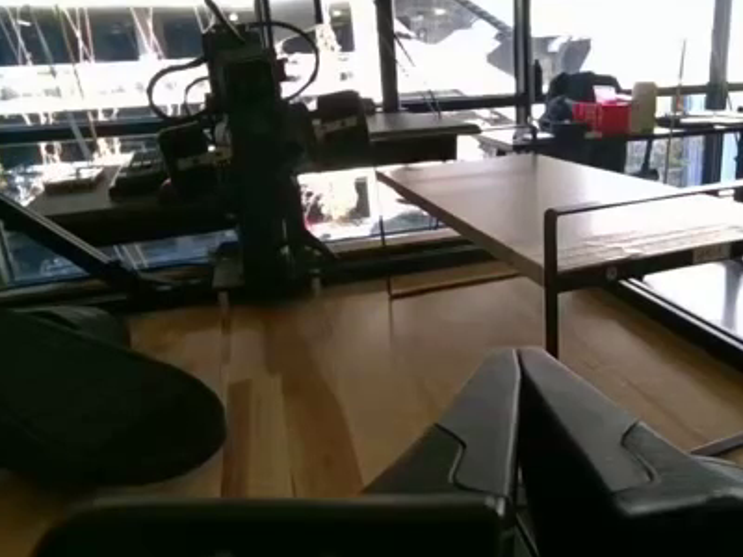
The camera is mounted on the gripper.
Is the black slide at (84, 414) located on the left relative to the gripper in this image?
Yes.
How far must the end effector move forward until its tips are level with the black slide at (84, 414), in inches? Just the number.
8.9
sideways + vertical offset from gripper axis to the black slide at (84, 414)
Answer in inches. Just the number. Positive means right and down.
(-10.0, 6.5)
